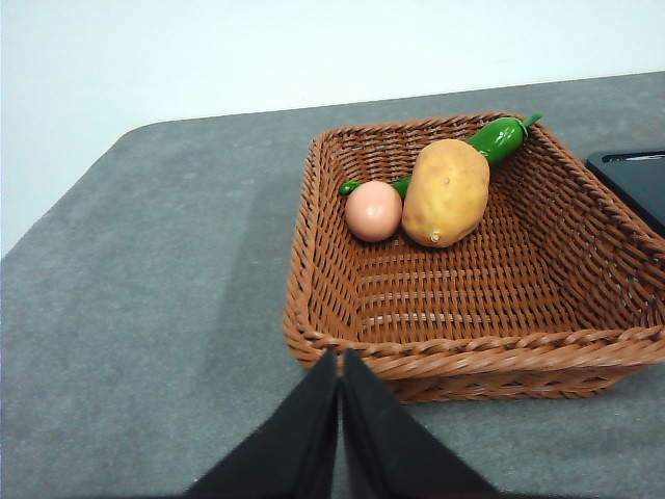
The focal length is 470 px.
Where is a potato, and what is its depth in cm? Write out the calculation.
Location: (447, 194)
Endpoints: (409, 183), (485, 205)
Size in the image = √((485 - 409)² + (205 - 183)²) = 79 px
Real size ≈ 5.4 cm
Distance from the camera = focal length · real size / size in the image = 470 · 5.4 / 79 = 32.1 cm
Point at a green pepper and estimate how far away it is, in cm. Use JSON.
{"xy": [502, 135], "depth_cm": 38.8}
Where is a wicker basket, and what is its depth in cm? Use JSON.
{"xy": [543, 306], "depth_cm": 29.2}
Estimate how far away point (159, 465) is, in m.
0.234
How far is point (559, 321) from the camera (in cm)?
28.0
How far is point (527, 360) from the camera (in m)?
0.191
